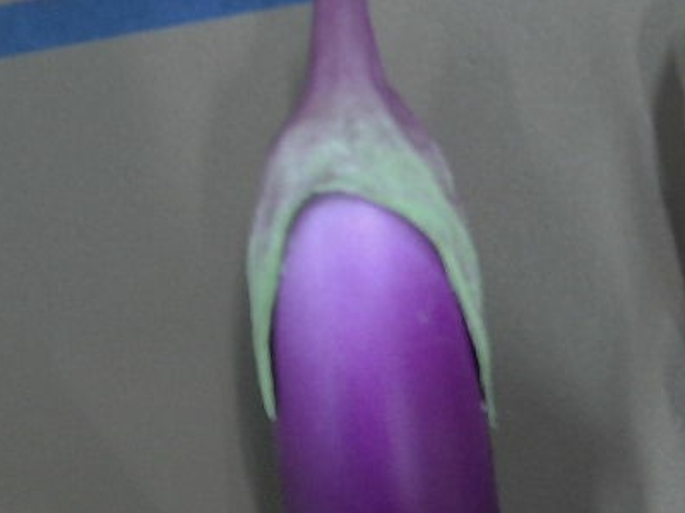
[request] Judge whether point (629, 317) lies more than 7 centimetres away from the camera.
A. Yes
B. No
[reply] A
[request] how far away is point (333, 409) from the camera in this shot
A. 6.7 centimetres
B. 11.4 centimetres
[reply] B
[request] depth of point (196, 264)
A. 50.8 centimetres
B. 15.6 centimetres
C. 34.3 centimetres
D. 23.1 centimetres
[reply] B
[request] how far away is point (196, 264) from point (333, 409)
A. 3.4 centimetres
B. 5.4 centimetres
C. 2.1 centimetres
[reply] B
